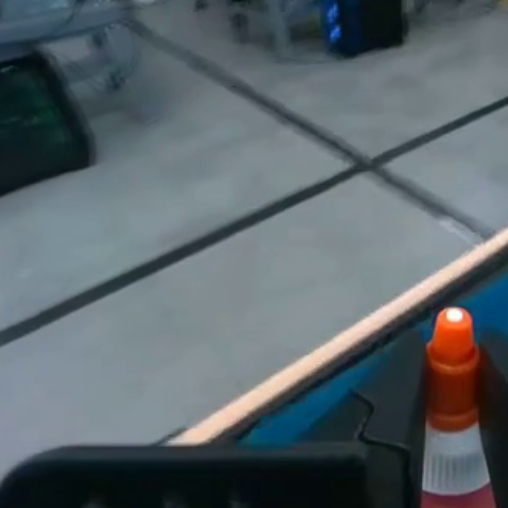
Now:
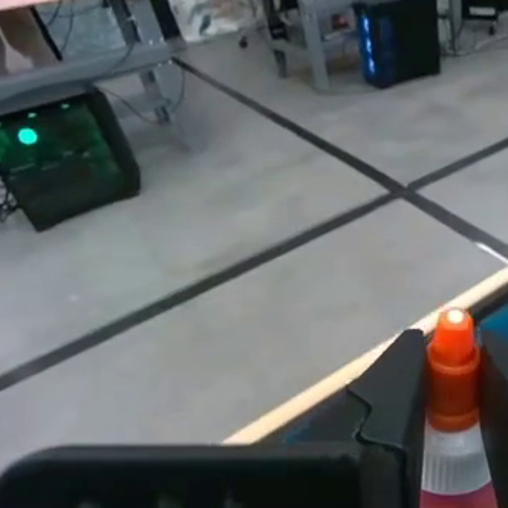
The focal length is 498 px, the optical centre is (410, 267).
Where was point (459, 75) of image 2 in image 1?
[424, 46]
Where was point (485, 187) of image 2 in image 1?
[450, 162]
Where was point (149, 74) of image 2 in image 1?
[96, 37]
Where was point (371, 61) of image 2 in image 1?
[334, 29]
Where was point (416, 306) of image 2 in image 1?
[384, 286]
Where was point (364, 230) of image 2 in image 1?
[329, 204]
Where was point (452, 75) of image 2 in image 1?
[416, 46]
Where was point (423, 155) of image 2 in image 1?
[388, 128]
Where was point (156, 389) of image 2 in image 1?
[119, 366]
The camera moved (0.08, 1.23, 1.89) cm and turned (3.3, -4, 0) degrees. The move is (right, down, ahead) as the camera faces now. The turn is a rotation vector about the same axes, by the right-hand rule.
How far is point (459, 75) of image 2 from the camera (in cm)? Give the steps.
Match in image 1: (424, 46)
Lens distortion: small
With the camera's turn undone = (424, 46) rotated by (-3.3, 4, 0) degrees = (458, 79)
Parallax in y = 79 - 75 = 4 px, too small to triangulate
Depth by eye ~ 315.9 cm
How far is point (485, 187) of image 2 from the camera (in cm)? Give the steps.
Match in image 1: (450, 162)
Lens distortion: small
With the camera's turn undone = (450, 162) rotated by (-3.3, 4, 0) degrees = (485, 191)
Parallax in y = 191 - 187 = 4 px, too small to triangulate
Depth by eye ~ 202.0 cm
